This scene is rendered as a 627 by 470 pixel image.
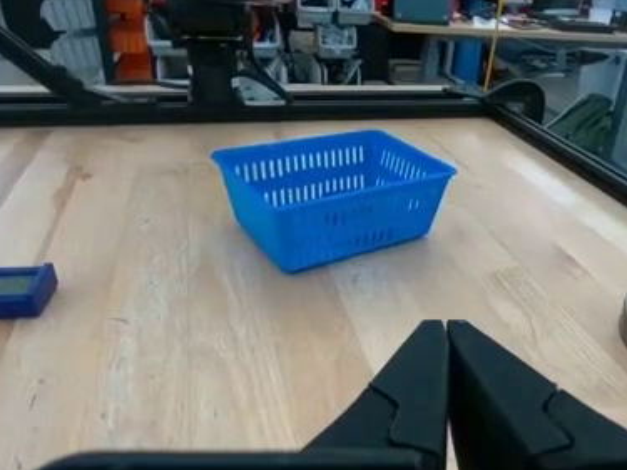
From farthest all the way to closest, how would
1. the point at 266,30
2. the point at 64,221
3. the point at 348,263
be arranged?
the point at 266,30 → the point at 64,221 → the point at 348,263

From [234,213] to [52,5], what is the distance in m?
2.298

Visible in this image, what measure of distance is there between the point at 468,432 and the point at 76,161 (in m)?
0.538

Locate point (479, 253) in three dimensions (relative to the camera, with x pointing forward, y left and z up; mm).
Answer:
(399, -126, -14)

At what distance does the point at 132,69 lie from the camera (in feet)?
8.019

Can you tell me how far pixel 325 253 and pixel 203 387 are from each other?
13.1 centimetres

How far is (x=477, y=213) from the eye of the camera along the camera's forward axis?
46.1cm

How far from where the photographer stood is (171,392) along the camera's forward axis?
0.913 ft

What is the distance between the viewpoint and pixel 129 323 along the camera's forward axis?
0.328m

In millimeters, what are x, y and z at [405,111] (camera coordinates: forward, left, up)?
(704, -121, 161)

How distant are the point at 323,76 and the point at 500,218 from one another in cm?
183.8

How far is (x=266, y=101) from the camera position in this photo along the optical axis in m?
0.673

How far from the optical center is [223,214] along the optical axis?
0.452m

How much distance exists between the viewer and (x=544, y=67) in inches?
124.09

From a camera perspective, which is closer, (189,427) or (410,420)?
(410,420)

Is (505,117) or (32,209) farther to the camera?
(505,117)

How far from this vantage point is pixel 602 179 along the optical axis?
51.4 centimetres

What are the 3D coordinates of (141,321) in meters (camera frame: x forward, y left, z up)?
(0.330, 0.098, -0.051)

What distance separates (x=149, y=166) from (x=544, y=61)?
318.8cm

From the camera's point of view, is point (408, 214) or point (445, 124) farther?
point (445, 124)

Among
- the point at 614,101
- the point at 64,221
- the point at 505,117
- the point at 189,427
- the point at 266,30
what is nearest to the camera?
the point at 189,427

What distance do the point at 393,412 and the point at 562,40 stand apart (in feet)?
7.958

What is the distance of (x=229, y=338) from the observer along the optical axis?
1.032ft
